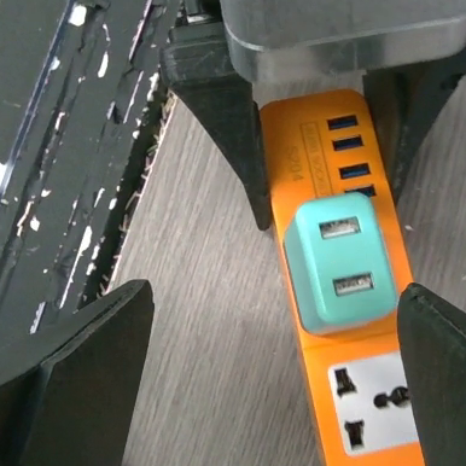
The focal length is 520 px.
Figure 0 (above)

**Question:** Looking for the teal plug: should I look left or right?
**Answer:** Right

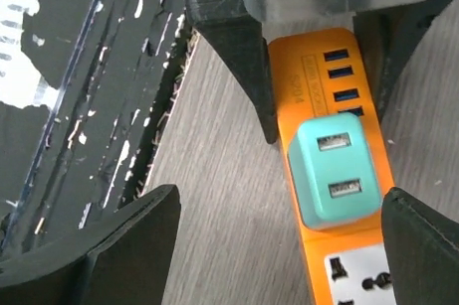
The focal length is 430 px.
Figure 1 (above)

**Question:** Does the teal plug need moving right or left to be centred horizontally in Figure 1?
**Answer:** Left

